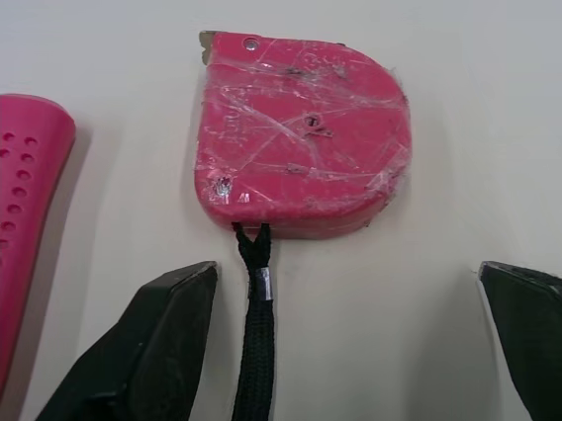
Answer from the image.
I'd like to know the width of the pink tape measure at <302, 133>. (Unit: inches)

2.2 inches.

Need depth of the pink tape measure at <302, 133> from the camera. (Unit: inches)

4.1 inches.

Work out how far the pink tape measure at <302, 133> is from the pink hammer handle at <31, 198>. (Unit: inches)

2.8 inches.

